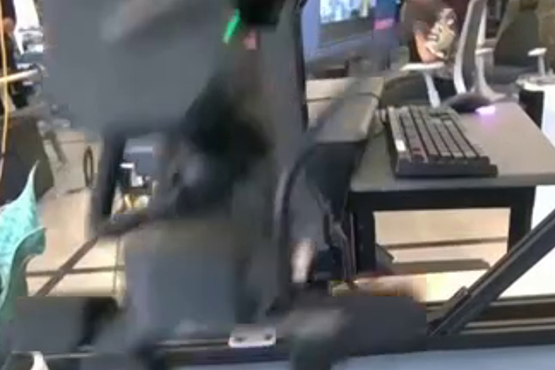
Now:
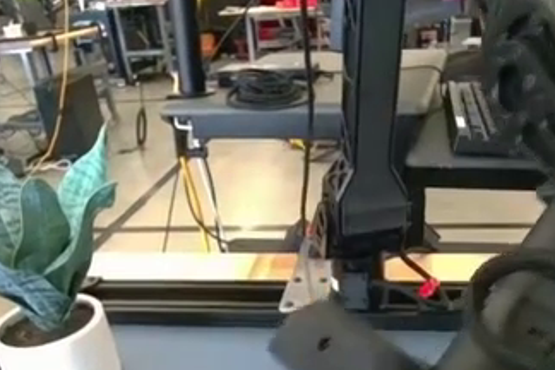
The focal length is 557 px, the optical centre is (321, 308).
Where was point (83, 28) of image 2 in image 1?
[22, 71]
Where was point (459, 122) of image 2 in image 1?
[399, 146]
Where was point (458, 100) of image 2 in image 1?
[397, 124]
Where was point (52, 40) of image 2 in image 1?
out of view
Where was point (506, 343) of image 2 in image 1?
moved
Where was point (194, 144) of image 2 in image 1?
[138, 182]
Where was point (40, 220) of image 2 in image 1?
out of view
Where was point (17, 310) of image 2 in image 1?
out of view
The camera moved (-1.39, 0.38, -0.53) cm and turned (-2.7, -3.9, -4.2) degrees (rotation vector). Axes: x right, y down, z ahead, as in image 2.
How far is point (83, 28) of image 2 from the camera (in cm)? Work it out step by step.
In image 1: (22, 71)
Lens distortion: small
Corrected for the turn = (22, 71) rotated by (2.7, 3.9, 4.2) degrees = (82, 28)
Shift in x = 82 - 83 = -1 px, too small to triangulate
Estimated depth: about 470.6 cm
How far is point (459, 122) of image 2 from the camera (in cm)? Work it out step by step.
In image 1: (399, 146)
Lens distortion: small
Corrected for the turn = (399, 146) rotated by (2.7, 3.9, 4.2) degrees = (453, 123)
Shift in x = 453 - 459 = -6 px, too small to triangulate
Estimated depth: about 92.1 cm
